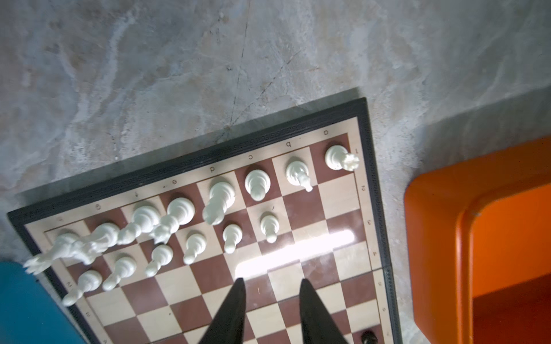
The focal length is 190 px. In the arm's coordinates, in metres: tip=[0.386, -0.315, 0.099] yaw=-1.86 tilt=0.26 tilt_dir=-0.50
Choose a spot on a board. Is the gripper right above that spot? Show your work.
Board: at (301, 205)
Spot straight below the gripper: (265, 224)
Error right in the picture ≈ 0.032 m
Error up in the picture ≈ 0.013 m
Picture right, in the arm's axes = (cos(yaw), sin(yaw)) = (cos(-1.86), sin(-1.86)) = (-0.285, -0.958)
Picture up, in the arm's axes = (-sin(yaw), cos(yaw)) = (0.958, -0.285)
Move = error right × picture right + error up × picture up = 0.032 × (-0.285, -0.958) + 0.013 × (0.958, -0.285) = (0.003, -0.034) m
New position = tip + move = (0.386, -0.315) + (0.003, -0.034) = (0.389, -0.349) m
Length of the move = √(0.003² + (-0.034)²) = 0.034 m
Lined up (within 0.02 m)? 0.034 ≥ 0.02, so no
